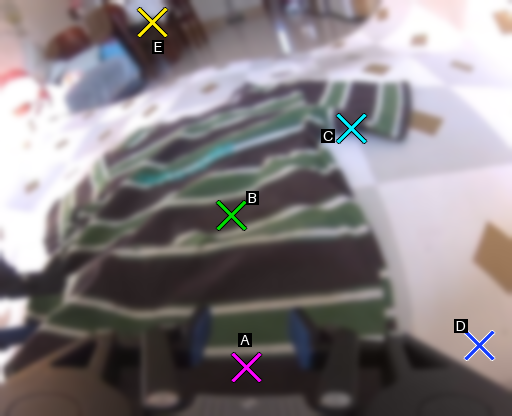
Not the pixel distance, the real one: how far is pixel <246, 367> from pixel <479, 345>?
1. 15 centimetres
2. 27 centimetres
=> 1
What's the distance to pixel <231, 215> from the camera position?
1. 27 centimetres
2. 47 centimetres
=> 1
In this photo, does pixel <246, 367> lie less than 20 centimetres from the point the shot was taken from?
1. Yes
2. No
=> 1
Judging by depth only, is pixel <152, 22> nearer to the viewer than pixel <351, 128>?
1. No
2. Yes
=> 1
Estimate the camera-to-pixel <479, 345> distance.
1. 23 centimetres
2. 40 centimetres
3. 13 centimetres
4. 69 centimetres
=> 3
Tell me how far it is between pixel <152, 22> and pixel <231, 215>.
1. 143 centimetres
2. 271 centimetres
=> 2
